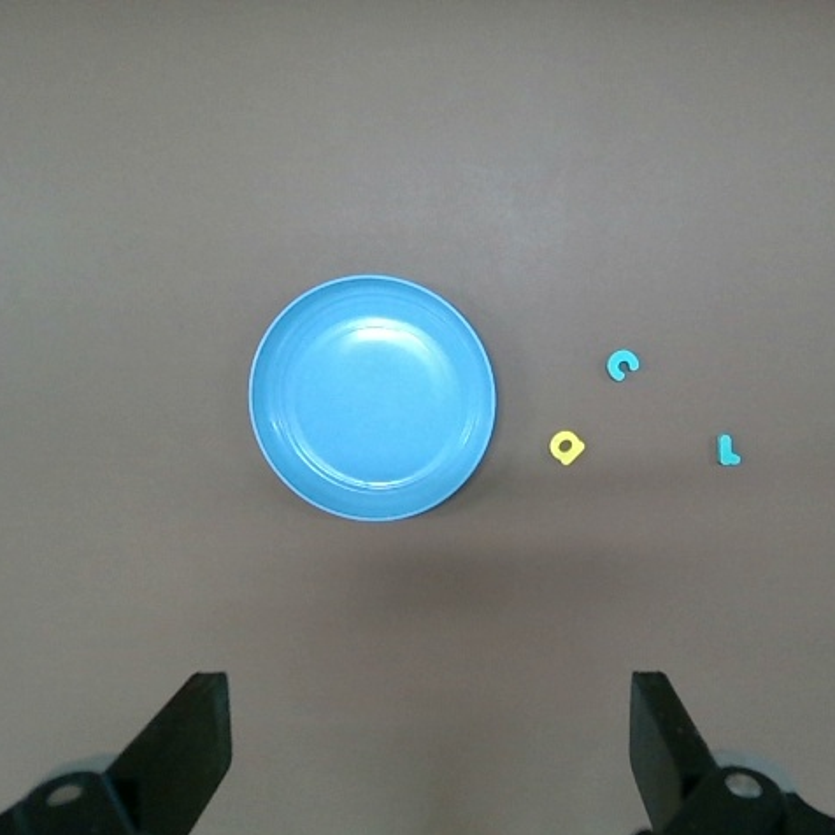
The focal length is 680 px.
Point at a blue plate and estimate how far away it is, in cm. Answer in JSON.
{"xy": [371, 390], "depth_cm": 55.9}
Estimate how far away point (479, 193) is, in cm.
53.9
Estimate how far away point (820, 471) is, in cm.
56.4
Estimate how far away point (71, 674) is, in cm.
61.2
